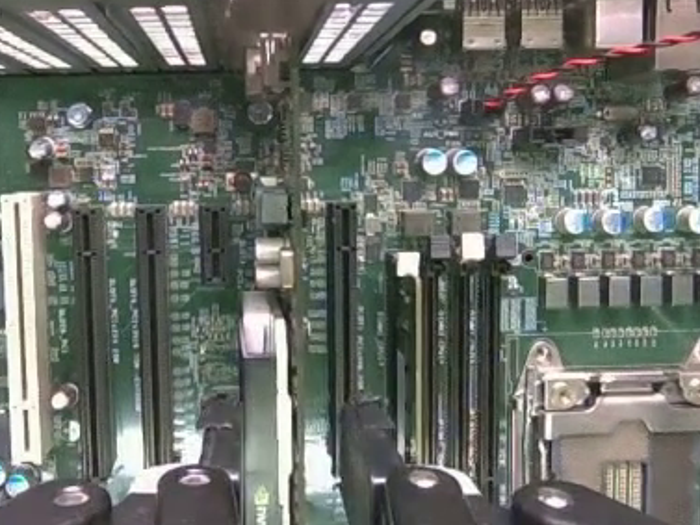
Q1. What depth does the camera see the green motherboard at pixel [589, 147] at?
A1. Close to 250 mm.

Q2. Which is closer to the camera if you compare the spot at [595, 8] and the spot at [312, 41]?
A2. Pretty sure it's the spot at [312, 41].

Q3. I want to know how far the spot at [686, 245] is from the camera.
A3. 259 mm, roughly.

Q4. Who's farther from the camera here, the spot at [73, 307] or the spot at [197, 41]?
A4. The spot at [73, 307] is the farther one.

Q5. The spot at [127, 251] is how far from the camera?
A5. 233 mm, roughly.

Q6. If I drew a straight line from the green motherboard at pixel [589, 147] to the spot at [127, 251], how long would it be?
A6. Estimated: 156 mm.

